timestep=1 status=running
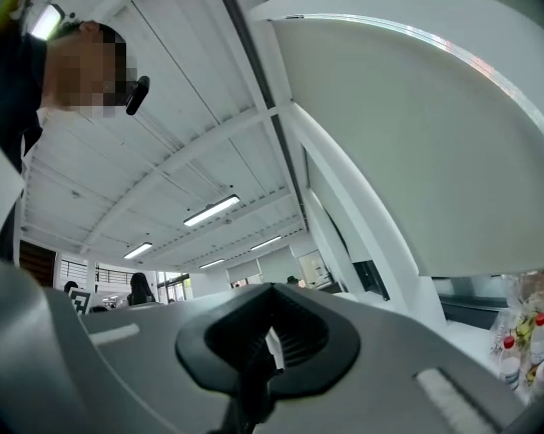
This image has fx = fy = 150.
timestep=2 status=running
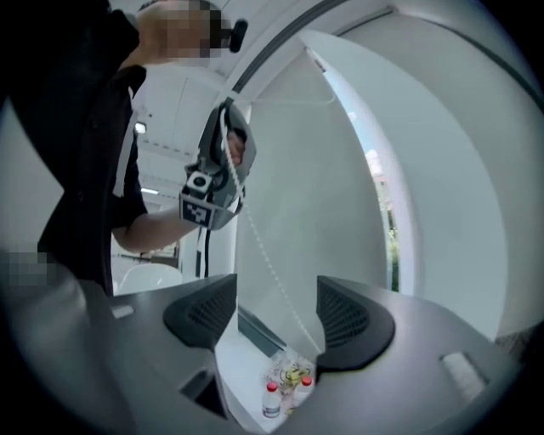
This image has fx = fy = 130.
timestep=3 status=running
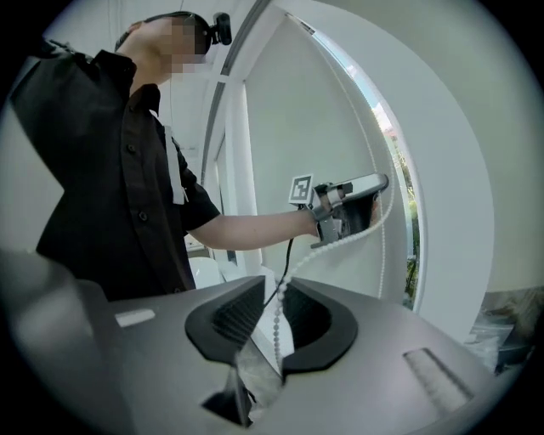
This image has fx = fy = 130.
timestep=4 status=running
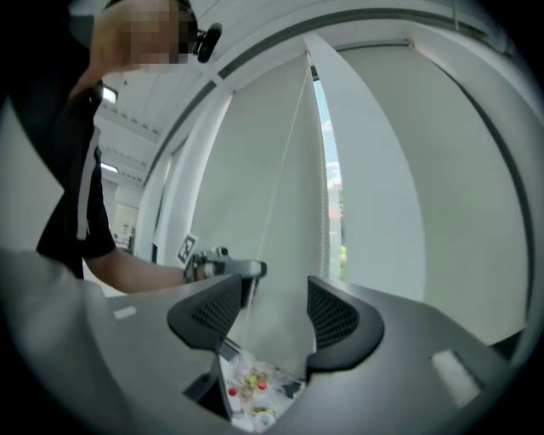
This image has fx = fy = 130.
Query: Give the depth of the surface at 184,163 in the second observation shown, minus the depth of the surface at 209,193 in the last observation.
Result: 160cm
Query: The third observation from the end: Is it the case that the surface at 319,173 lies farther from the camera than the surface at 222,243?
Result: no
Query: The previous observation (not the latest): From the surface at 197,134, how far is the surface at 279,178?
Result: 226cm
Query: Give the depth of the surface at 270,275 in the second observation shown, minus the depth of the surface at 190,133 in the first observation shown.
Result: -105cm
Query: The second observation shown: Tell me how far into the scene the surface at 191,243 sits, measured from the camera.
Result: 190cm
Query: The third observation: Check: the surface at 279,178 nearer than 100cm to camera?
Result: yes
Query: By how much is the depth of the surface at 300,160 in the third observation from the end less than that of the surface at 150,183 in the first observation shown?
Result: 121cm
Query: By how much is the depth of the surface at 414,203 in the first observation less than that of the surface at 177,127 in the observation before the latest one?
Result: 109cm
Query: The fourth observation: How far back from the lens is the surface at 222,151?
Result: 68cm
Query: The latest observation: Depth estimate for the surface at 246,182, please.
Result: 49cm
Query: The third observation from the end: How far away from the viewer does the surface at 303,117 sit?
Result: 46cm
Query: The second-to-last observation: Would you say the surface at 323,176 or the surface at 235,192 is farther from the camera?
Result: the surface at 235,192
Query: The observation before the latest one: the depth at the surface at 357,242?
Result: 33cm
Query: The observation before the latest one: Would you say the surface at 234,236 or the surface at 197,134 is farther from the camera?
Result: the surface at 197,134
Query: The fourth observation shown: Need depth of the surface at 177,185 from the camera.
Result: 63cm
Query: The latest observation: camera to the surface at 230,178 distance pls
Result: 56cm
